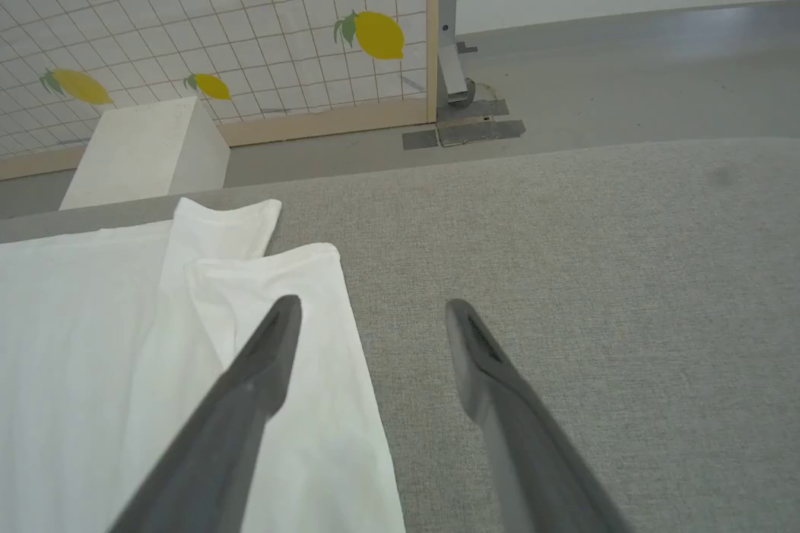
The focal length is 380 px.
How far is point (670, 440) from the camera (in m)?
0.18
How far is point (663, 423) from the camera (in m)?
0.19
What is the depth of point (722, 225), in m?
0.23
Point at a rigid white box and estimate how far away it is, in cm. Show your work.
Pixel: (146, 148)
Edges: (81, 159), (223, 139)
Span in the image = √((223 − 81)² + (159 − 139)²) = 143 px
True span ≈ 27.2 cm
Distance from the camera = focal length × true span ÷ span in the image = 380 × 27.2 ÷ 143 = 72.3 cm
